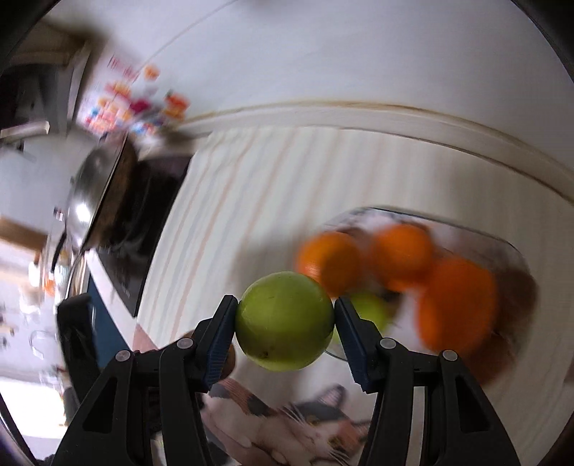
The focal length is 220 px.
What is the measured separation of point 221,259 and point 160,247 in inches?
7.27

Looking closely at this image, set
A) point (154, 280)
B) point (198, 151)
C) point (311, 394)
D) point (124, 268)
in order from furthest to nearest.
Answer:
1. point (124, 268)
2. point (198, 151)
3. point (154, 280)
4. point (311, 394)

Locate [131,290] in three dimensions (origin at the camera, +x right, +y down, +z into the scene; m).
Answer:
(-0.371, 0.112, 0.435)

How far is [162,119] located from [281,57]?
16.04 inches

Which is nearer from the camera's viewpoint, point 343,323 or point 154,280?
point 343,323

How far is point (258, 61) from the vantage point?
0.714 ft

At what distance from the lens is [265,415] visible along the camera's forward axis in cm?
23.4

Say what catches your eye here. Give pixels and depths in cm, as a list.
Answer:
- green apple [285,321]: 9.6 cm

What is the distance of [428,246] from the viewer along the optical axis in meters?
0.165

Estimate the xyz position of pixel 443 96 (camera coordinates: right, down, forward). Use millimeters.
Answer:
(179, -168, 161)

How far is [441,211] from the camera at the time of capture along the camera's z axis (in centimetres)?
21.0

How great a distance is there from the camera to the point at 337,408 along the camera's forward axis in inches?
7.99

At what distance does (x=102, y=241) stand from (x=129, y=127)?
0.426 m

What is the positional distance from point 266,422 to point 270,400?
4.0cm

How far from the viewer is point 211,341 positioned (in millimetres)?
78

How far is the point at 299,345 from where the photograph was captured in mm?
94

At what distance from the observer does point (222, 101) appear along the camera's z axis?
33.2 cm

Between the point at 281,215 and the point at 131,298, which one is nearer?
the point at 281,215
